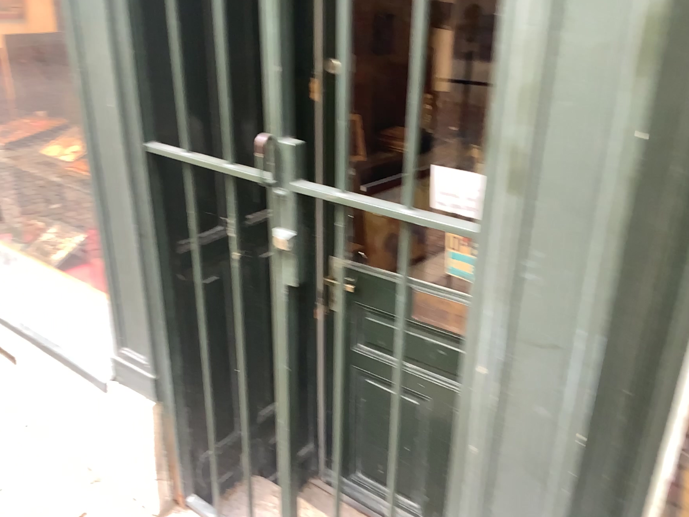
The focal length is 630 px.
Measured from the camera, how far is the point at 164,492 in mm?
1776

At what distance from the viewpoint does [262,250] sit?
1.91 metres

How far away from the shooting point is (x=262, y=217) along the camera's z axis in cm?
184

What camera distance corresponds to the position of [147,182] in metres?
1.46

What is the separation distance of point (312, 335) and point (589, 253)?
1431 millimetres

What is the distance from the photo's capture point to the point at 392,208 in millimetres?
1110

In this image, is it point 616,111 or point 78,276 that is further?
point 78,276

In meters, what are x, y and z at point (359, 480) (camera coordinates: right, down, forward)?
(0.06, 0.81, 2.31)

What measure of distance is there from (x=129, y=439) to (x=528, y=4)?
1.53 meters

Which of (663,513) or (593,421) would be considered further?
(663,513)

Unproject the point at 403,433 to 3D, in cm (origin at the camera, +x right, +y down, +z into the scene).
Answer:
(20, 58, 211)

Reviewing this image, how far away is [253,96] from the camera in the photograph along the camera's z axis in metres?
1.15

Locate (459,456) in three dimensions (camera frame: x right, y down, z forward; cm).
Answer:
(20, 34, 109)

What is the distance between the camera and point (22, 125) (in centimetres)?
269

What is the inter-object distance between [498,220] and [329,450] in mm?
1716

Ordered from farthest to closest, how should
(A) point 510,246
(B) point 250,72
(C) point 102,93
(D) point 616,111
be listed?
(C) point 102,93, (B) point 250,72, (A) point 510,246, (D) point 616,111

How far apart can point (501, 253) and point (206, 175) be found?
1.00 meters

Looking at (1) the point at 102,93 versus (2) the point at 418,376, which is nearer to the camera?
(1) the point at 102,93

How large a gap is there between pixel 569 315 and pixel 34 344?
66.5 inches

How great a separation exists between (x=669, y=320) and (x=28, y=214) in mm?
2760

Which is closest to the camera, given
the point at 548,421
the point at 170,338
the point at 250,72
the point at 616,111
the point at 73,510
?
the point at 616,111

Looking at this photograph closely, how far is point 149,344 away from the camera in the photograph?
161 centimetres

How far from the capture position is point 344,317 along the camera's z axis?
2.11 metres
